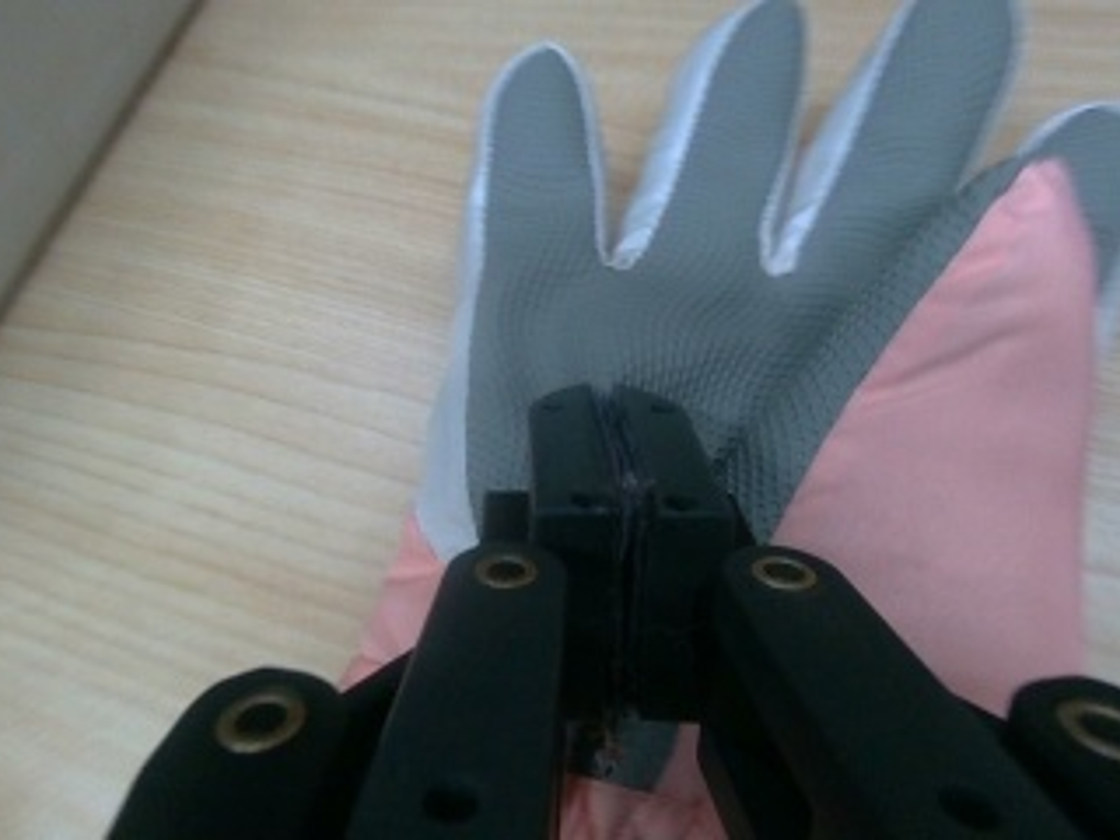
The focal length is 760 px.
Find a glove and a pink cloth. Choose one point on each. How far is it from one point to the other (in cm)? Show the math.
Glove: pixel (855, 299), depth ≈ 13.2 cm
Pink cloth: pixel (936, 505), depth ≈ 10.7 cm
Gap in the image plane ≈ 3.3 cm
Depth gap = 13.2 − 10.7 = 2.5 cm
Straight-line distance = √(gap in the image plane² + depth gap²) = √(3.3² + 2.5²) = 4.1 cm
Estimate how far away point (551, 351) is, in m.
0.130
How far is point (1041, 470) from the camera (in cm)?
10.8
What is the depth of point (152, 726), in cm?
15.0
